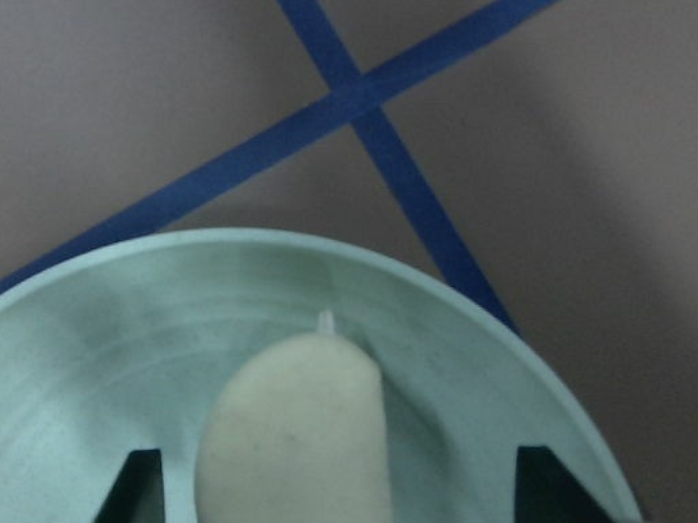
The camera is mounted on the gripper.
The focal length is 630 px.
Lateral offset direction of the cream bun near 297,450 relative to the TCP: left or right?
For the cream bun near 297,450, it's left.
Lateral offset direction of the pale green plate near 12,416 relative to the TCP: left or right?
For the pale green plate near 12,416, it's left.
